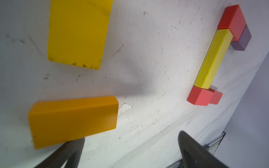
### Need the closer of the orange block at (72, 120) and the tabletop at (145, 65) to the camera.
orange block

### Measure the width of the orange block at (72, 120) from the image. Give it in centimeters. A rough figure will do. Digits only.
3

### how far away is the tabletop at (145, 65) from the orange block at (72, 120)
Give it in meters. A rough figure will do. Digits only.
0.08

